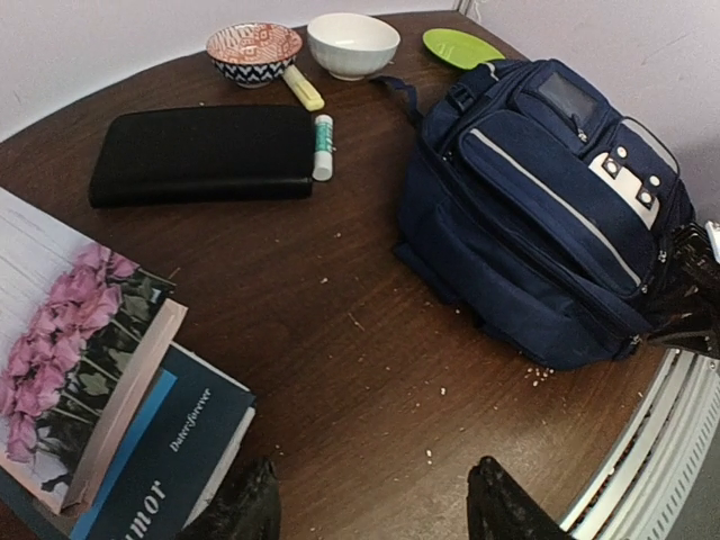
<question>Pixel [469, 34] from pixel [578, 513], distance? Use meters. Just the number.</question>
<answer>0.778</answer>
<question>I'd like to know the distance between pixel [82, 477] and pixel [543, 219]. Use meters. Just the number.</question>
<answer>0.390</answer>
<question>Pixel [82, 477] is how far from the camera? Use meters. Just the number.</question>
<answer>0.156</answer>
